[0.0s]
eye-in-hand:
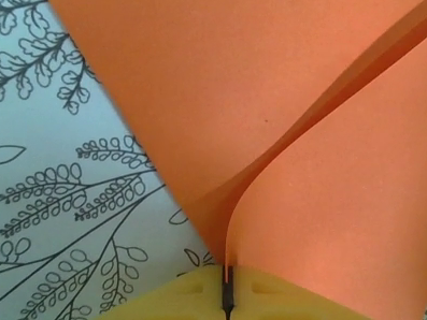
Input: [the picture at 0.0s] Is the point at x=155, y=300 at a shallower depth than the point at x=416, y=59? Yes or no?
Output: yes
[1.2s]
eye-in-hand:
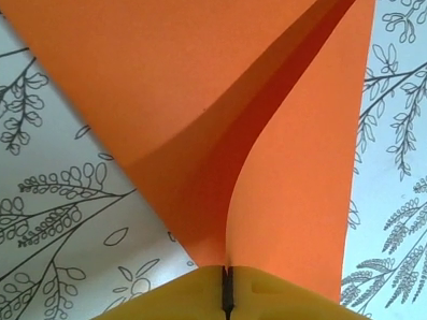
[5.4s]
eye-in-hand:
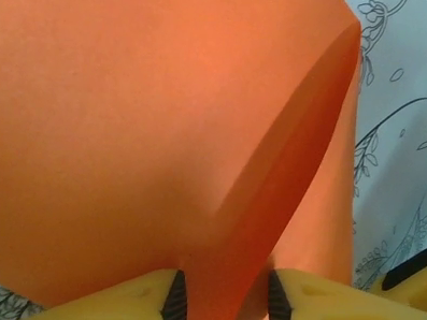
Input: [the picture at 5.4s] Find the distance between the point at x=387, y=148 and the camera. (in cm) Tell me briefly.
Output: Looks like 13.3 centimeters.
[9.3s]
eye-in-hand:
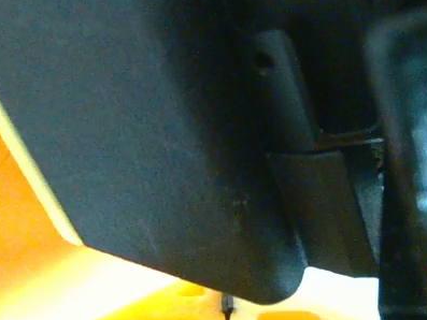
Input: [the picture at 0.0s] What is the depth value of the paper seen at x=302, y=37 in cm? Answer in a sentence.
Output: The depth is 8.9 centimeters.
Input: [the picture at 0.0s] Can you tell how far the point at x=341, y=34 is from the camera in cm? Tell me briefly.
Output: About 9.2 centimeters from the camera.
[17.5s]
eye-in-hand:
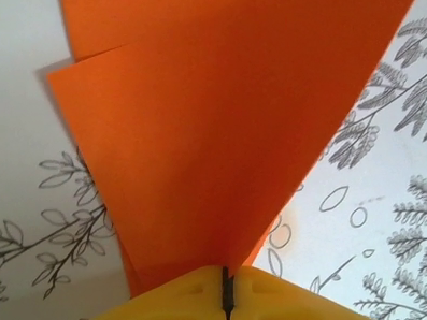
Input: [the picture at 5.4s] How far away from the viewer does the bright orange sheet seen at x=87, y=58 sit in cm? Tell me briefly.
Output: Close to 7.5 centimeters.
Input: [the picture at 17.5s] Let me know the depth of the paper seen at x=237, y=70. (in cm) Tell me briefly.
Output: Looks like 10.1 centimeters.
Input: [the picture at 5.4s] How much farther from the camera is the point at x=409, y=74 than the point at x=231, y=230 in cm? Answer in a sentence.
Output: The gap is 3.1 centimeters.
